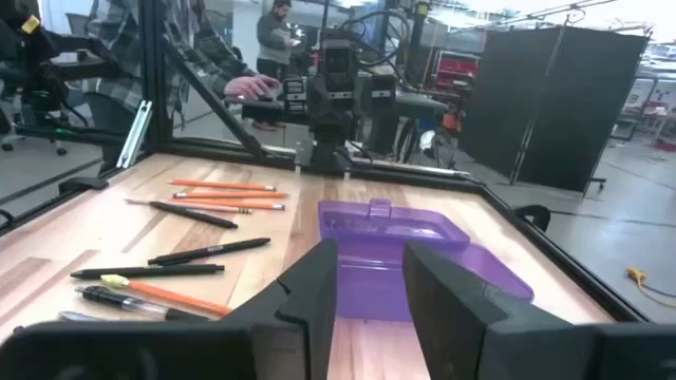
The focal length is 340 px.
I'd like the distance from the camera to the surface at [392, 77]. 0.56m.
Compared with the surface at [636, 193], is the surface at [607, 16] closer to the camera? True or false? True.
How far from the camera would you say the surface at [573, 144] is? 3.78m.
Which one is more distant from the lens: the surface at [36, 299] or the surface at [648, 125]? The surface at [648, 125].
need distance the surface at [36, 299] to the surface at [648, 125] 6.57m.
